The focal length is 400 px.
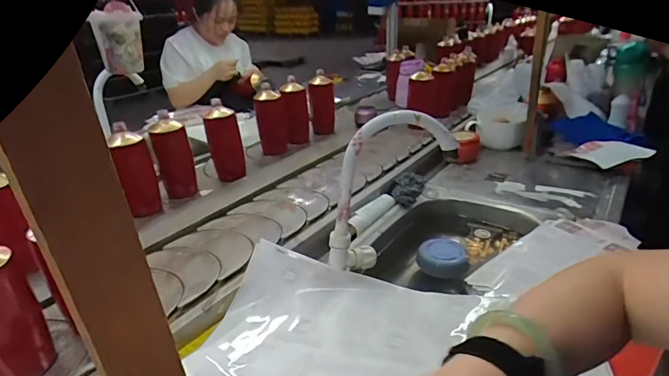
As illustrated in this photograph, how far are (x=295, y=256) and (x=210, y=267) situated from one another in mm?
163

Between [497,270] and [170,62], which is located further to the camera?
[170,62]

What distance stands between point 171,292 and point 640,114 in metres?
1.883

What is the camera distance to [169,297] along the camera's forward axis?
64.0 centimetres

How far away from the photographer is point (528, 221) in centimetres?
89.7

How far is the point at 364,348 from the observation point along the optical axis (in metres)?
0.548

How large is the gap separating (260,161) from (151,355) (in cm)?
95.0

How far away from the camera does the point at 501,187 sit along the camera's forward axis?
1.037 m

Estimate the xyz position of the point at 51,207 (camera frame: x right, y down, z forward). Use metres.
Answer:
(-0.128, 0.009, 0.180)

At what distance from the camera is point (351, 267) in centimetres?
68.3

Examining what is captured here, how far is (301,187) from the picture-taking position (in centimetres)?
100.2

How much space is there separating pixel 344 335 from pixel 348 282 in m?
0.108

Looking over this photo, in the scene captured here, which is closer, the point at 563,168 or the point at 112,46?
the point at 112,46

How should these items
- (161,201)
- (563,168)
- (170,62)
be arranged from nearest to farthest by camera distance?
(161,201) → (563,168) → (170,62)

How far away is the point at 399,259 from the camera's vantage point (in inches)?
36.38

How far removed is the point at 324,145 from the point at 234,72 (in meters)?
0.668

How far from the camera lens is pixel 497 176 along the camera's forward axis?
1.109m

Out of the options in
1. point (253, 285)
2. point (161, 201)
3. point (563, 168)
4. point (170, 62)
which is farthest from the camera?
point (170, 62)

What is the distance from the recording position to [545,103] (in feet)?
5.512

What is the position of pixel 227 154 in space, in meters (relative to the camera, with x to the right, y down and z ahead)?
(-0.268, -0.084, 0.995)

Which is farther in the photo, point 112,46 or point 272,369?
point 112,46

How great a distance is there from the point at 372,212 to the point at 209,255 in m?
0.362

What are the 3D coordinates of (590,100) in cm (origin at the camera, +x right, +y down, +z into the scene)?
(110.0, -37.5, 170.8)
